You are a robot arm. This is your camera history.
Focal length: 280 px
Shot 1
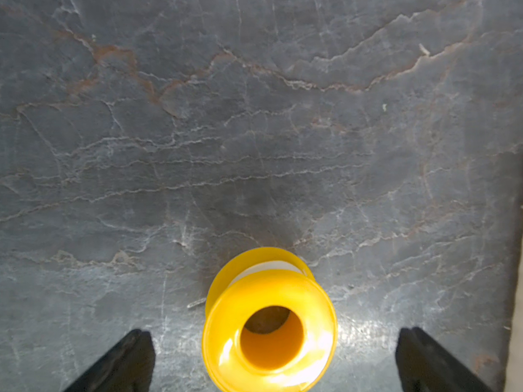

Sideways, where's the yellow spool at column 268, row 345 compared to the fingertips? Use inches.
left by 0.1

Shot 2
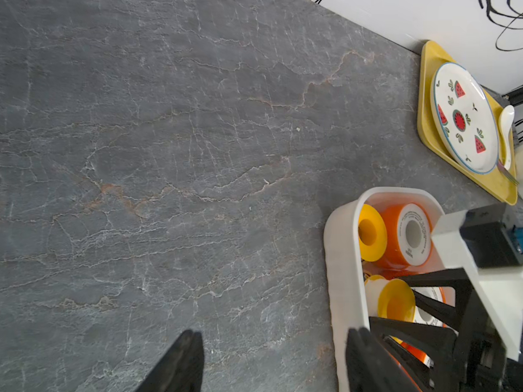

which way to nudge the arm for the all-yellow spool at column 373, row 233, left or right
right

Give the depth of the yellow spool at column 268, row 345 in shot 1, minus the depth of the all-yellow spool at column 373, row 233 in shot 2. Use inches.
-7.2

